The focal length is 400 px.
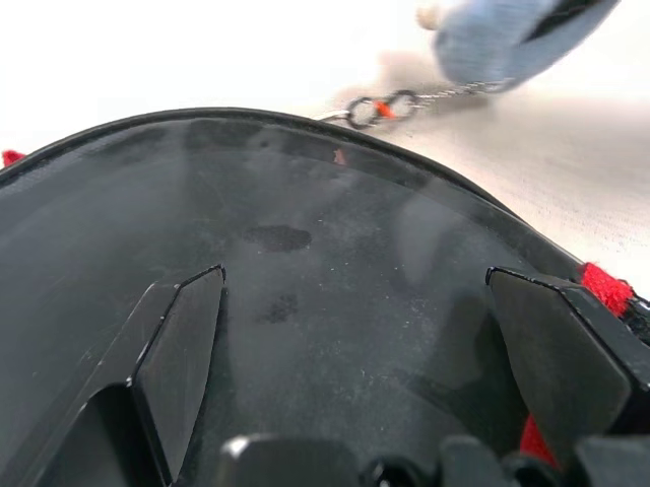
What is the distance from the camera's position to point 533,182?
180mm

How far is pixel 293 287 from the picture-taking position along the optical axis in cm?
11.5

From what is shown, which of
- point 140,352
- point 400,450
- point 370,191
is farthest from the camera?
point 370,191

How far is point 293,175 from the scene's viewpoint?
5.97 inches

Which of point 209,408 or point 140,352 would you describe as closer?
point 140,352

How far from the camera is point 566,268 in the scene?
110mm

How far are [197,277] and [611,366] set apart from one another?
3.08 inches

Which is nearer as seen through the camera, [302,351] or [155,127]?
[302,351]

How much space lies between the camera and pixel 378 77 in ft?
0.781

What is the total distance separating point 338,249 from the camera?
0.126 m

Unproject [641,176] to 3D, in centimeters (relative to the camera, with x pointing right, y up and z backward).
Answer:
(14.9, 3.3, -18.6)

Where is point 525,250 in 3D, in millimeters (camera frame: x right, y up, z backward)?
(60, -1, -119)

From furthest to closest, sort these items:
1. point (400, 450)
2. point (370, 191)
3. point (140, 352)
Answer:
point (370, 191)
point (400, 450)
point (140, 352)

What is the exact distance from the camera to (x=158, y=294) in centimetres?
7.5

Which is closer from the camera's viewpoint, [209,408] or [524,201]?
[209,408]

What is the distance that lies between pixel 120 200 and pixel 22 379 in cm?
6.6

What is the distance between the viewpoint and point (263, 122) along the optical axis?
0.171 metres

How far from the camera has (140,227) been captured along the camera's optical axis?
0.432 feet

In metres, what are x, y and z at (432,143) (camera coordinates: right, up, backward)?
(0.052, 0.050, -0.194)

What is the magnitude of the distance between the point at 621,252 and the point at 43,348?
0.194 meters

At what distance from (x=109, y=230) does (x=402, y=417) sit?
10.7 cm

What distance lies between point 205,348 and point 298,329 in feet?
0.084

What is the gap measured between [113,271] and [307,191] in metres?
0.069
